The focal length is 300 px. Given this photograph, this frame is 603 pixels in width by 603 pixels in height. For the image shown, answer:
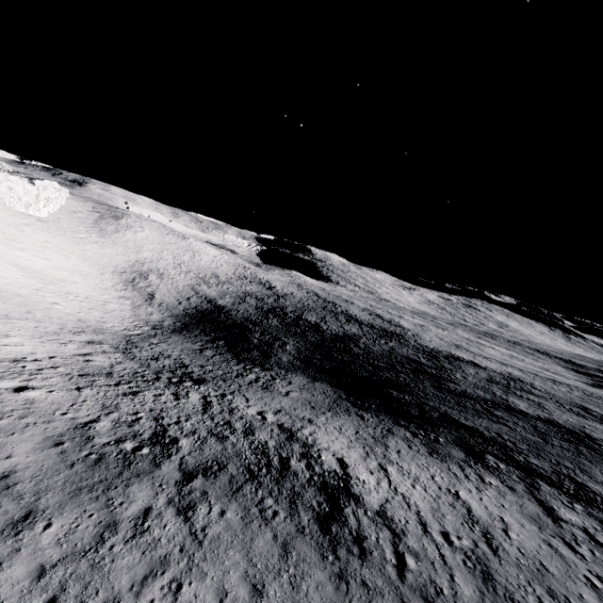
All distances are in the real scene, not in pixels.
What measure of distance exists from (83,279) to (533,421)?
7379cm

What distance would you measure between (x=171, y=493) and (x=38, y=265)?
54825 millimetres

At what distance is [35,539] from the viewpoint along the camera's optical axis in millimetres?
8758

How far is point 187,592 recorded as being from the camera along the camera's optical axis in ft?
27.6

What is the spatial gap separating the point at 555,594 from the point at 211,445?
16211mm

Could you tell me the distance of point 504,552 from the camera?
13398 millimetres

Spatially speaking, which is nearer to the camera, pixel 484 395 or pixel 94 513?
pixel 94 513

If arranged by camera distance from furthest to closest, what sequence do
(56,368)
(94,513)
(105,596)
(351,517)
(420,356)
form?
(420,356)
(56,368)
(351,517)
(94,513)
(105,596)

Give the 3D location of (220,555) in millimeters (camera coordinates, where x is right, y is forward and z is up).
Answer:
(-2641, 9883, -8323)

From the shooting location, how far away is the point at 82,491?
11094 mm

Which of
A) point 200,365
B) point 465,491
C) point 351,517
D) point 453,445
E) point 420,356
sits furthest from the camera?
point 420,356

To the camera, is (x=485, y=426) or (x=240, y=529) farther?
(x=485, y=426)

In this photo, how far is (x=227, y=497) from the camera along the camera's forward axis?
42.3ft

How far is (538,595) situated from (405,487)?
6.61 metres

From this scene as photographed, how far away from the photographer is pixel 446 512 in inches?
613

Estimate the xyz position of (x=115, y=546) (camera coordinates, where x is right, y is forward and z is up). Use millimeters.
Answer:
(-5690, 9219, -7505)

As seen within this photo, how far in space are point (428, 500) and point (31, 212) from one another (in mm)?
84979

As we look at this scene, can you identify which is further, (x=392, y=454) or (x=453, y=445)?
(x=453, y=445)

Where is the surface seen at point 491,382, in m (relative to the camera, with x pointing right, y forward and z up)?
(32.02, 50.84, -13.58)

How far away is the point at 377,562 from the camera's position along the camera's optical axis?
11188 mm

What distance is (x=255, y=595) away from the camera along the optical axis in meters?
8.80

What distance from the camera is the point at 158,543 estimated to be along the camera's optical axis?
9758mm

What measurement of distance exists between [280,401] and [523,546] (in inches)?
767
